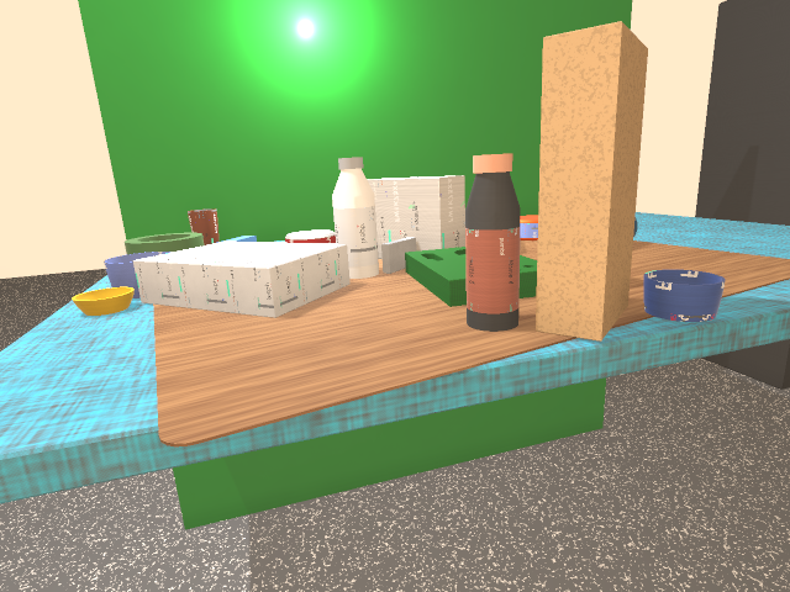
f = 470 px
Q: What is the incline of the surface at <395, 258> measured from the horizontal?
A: roughly 90 deg
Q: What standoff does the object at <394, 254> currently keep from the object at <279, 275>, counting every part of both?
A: roughly 6.5 cm
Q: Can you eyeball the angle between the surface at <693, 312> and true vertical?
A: roughly 7 deg
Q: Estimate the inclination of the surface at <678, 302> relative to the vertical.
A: roughly 5 deg
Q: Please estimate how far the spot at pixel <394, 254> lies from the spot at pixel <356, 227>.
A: roughly 6.6 cm
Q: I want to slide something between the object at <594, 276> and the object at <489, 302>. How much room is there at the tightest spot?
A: roughly 1.7 cm
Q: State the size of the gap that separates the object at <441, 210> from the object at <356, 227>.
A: roughly 6.2 cm
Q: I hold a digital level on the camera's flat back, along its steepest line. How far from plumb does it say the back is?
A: roughly 15 deg
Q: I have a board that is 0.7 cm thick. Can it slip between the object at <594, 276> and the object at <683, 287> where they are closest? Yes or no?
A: yes
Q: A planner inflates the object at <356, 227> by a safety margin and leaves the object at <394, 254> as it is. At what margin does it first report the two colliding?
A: roughly 0.5 cm
